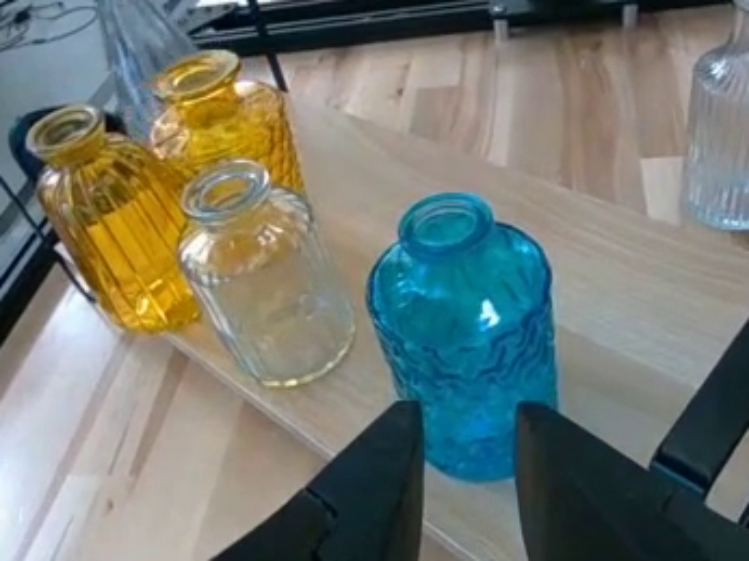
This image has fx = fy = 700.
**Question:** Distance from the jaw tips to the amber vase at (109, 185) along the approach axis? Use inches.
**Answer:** 8.9 inches

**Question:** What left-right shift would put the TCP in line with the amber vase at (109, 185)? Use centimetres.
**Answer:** 15.1 centimetres to the left

